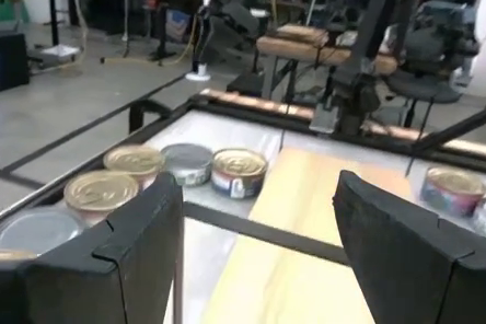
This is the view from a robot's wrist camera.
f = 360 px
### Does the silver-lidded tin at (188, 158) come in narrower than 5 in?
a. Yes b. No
a

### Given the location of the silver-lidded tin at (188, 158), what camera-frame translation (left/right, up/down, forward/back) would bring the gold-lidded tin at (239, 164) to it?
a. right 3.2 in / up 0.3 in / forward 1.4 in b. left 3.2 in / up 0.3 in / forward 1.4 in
b

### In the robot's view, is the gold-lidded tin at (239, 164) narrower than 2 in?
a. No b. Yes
a

